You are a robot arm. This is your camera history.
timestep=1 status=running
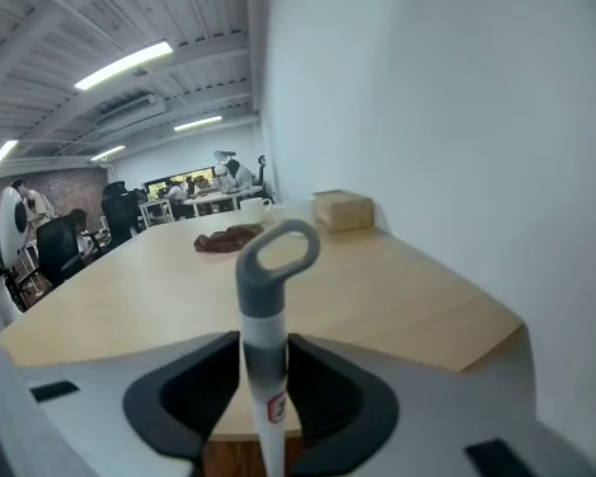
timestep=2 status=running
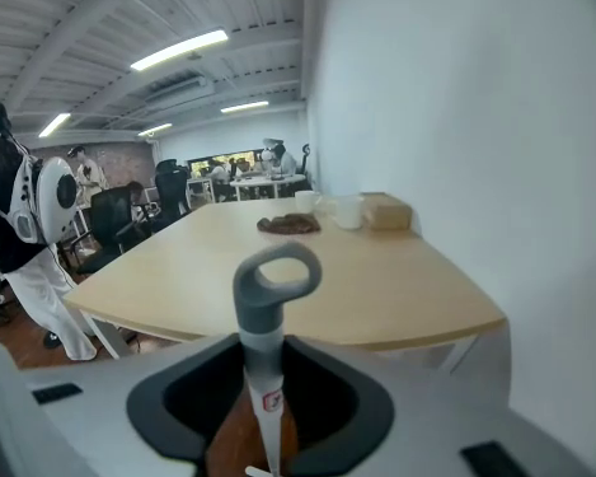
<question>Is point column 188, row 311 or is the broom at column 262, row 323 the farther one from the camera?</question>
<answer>Point column 188, row 311</answer>
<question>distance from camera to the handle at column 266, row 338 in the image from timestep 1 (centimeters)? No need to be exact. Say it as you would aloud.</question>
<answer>Eight centimetres</answer>
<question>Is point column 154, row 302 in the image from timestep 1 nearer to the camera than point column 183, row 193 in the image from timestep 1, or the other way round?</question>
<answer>Point column 154, row 302 in the image from timestep 1</answer>
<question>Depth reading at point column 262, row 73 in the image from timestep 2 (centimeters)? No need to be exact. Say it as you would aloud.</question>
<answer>Three hundred forty-five centimetres</answer>
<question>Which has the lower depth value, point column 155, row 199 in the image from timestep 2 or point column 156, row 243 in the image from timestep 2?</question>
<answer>Point column 156, row 243 in the image from timestep 2</answer>
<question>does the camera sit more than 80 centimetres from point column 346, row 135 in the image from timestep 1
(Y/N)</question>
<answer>N</answer>
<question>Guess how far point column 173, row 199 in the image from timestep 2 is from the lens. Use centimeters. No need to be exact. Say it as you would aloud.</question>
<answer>One hundred eighty-nine centimetres</answer>
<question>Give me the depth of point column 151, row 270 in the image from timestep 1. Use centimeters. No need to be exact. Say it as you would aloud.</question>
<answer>Forty-one centimetres</answer>
